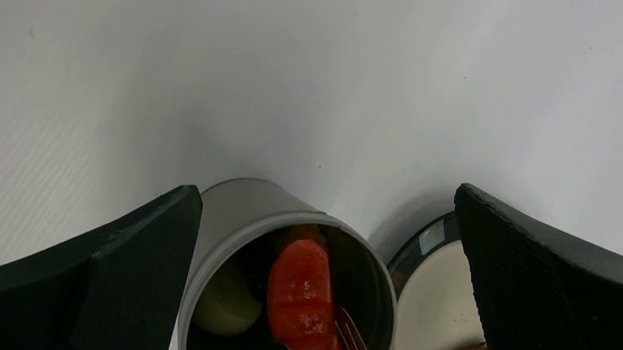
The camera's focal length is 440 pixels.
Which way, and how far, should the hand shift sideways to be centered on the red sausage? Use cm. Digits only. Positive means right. -0.8
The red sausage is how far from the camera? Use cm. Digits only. 18.1
